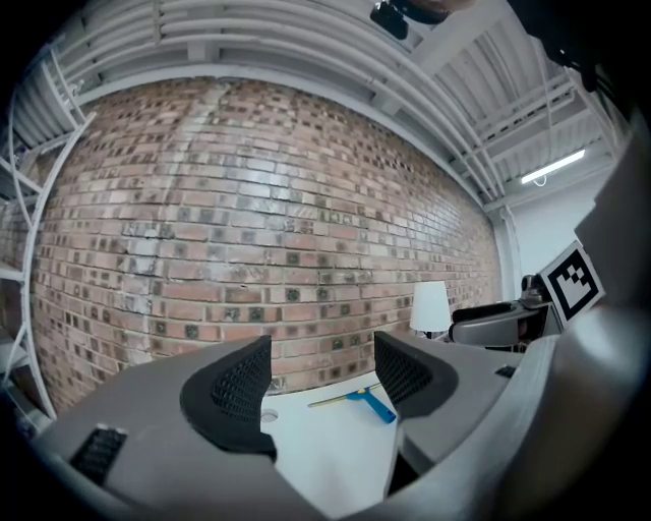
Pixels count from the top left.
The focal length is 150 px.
Seen from the camera, which is farther off, the spot at (405, 371) or the spot at (286, 366)? Answer in a sentence.
Answer:
Between the spot at (286, 366) and the spot at (405, 371), the one that lies farther from the camera is the spot at (286, 366).
how far the spot at (250, 390) from the spot at (373, 295)
I need it in centimetres. Answer in a sentence.
Answer:
The distance separating the spot at (250, 390) and the spot at (373, 295) is roughly 62.6 centimeters.
What's the distance from my viewpoint to the squeegee located at (366, 396) in centimetres? Answer in a sentence.
Answer:
The squeegee located at (366, 396) sits 40.5 centimeters from the camera.
Estimate the true distance between the squeegee located at (366, 396) and the spot at (355, 173). I need it in centimetres. Answer in a sentence.
Answer:
The distance from the squeegee located at (366, 396) to the spot at (355, 173) is 95.5 centimeters.
how far the spot at (398, 140) from the spot at (286, 366)
I need it in centimetres. Answer in a sentence.
Answer:
Taking depth into account, the spot at (398, 140) and the spot at (286, 366) are 166.0 centimeters apart.
